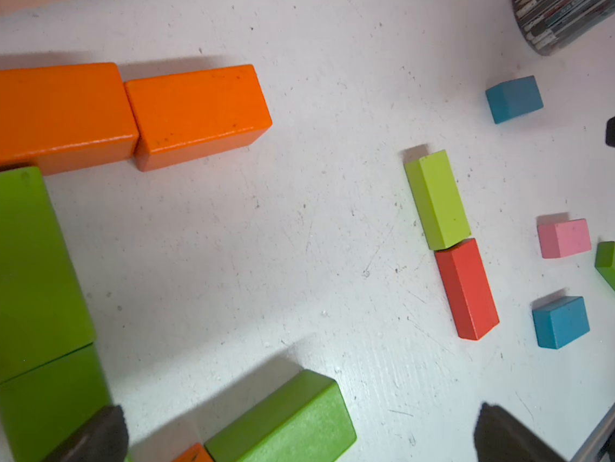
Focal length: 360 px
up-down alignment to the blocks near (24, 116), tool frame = up by 2.5 inches
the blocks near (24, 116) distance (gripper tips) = 5.0 inches
